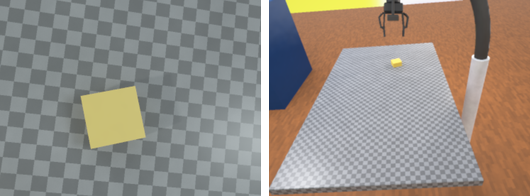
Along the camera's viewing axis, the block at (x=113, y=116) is 21 cm out.
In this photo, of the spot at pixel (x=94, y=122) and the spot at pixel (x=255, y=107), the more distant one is the spot at pixel (x=255, y=107).
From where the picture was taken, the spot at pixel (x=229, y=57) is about 25 cm away.
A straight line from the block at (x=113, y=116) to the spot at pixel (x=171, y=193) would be 10 cm long.
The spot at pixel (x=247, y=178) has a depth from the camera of 23 cm.
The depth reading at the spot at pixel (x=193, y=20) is 25 cm.
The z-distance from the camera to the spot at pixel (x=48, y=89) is 23 cm.
